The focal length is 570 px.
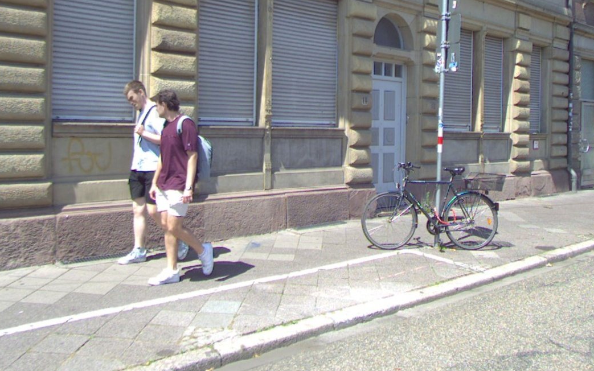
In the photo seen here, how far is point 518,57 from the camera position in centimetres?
1204

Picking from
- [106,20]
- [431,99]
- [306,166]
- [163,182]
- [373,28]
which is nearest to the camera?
[163,182]

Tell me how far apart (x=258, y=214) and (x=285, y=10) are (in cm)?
288

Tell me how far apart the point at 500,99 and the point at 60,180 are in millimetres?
9365

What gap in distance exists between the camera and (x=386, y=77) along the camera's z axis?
32.1 feet

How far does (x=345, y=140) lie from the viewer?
8830mm

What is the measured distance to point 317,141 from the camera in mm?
8490

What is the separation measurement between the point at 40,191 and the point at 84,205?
1.65 ft

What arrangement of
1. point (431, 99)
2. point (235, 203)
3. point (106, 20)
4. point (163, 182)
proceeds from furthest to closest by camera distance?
point (431, 99), point (235, 203), point (106, 20), point (163, 182)

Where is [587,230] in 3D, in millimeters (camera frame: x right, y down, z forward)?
(4334, 629, 8642)

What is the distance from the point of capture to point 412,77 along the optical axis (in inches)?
395

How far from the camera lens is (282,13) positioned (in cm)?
806

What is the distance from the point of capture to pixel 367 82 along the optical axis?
8.86m

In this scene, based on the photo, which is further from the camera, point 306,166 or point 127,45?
point 306,166

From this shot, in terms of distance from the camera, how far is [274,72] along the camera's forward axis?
26.5 ft

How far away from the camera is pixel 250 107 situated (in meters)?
7.83

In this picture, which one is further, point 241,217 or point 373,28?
point 373,28

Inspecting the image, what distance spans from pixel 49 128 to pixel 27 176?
53 centimetres

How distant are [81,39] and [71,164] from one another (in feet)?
4.47

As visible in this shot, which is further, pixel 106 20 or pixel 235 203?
pixel 235 203

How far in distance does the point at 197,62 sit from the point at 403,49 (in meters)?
4.16

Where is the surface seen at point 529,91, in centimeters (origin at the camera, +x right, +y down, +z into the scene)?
(507, -197, 1230)

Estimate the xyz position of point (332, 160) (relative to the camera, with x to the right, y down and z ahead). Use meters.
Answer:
(0.55, -0.38, 8.71)
